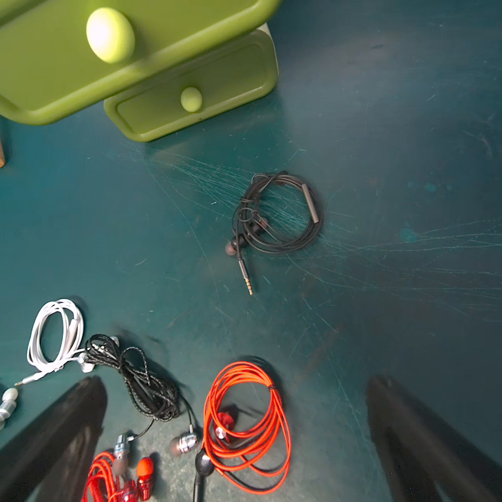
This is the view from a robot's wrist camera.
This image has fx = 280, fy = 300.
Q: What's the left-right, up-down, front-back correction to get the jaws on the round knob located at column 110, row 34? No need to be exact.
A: Left 2 in / up 4 in / forward 4 in
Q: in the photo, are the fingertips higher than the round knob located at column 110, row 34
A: No
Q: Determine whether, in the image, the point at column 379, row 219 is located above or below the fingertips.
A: Above
